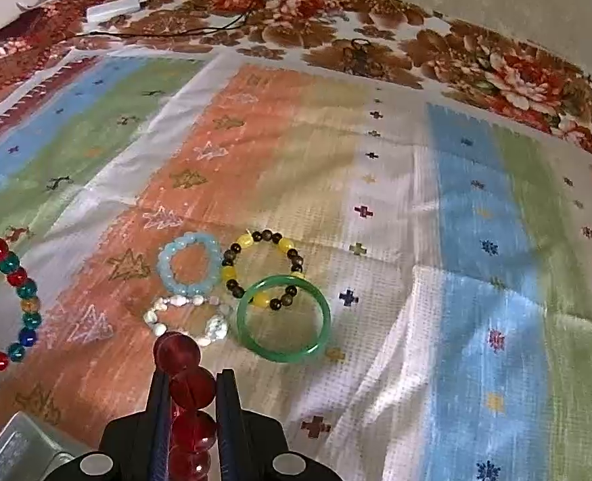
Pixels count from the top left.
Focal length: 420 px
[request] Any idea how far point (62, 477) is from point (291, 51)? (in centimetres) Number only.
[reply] 80.6
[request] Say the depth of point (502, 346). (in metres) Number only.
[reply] 0.324
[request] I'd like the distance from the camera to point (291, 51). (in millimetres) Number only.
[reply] 751
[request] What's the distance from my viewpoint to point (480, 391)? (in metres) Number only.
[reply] 0.293
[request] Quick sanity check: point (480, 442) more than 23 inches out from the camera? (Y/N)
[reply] N
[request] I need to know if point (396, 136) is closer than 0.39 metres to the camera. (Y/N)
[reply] N
